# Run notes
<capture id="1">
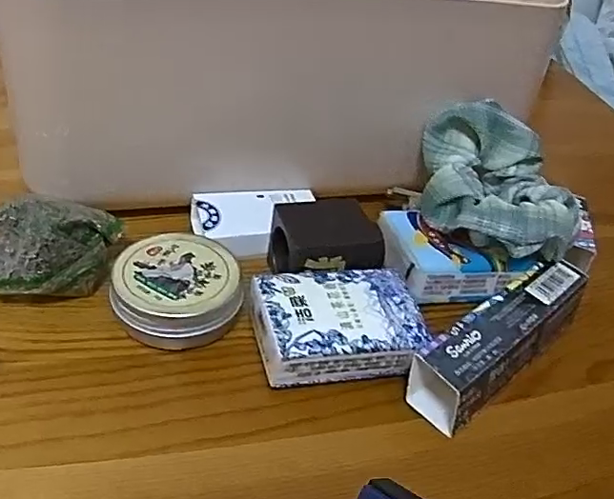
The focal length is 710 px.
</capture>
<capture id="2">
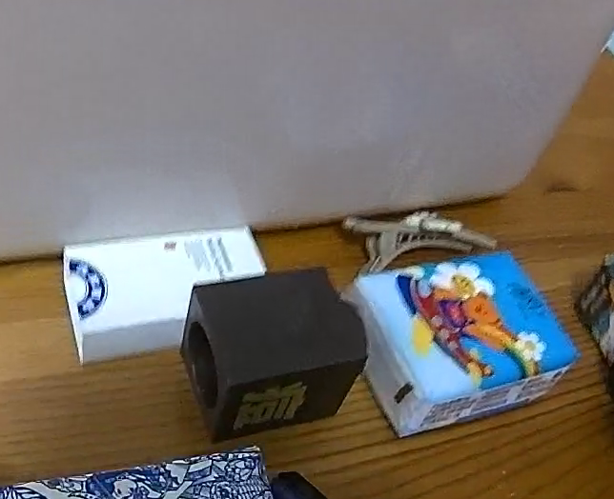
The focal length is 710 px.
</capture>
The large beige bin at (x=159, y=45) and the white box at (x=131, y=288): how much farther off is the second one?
4.2 centimetres
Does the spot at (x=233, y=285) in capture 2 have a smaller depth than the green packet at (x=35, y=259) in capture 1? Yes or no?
Yes
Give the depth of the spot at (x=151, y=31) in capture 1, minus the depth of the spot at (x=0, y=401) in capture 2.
8.9 centimetres
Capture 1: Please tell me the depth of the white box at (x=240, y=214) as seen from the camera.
32.3 centimetres
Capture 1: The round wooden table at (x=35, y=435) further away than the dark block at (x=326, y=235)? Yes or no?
No
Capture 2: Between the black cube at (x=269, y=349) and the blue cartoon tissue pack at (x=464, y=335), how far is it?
6.4 centimetres
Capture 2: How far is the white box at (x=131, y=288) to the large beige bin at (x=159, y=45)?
7.4 centimetres
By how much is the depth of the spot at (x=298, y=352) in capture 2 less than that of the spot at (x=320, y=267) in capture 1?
11.5 centimetres
